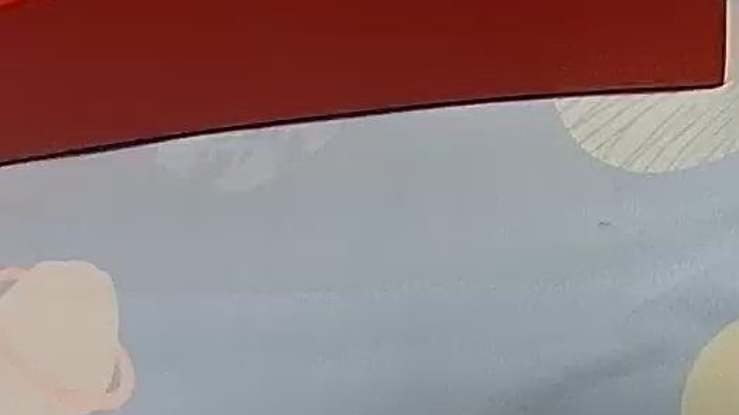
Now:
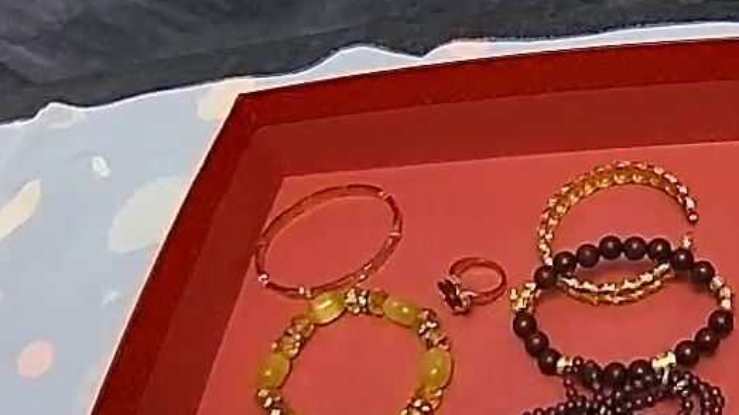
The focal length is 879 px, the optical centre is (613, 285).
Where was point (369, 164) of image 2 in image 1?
out of view
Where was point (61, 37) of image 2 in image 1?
out of view
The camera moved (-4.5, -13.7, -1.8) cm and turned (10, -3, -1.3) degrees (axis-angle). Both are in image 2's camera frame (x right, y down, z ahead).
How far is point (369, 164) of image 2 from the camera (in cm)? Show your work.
Match in image 1: out of view, so can't triangulate
Depth ~ 35.0 cm
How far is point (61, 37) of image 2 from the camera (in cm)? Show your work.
Match in image 1: out of view, so can't triangulate
Depth ~ 84.8 cm
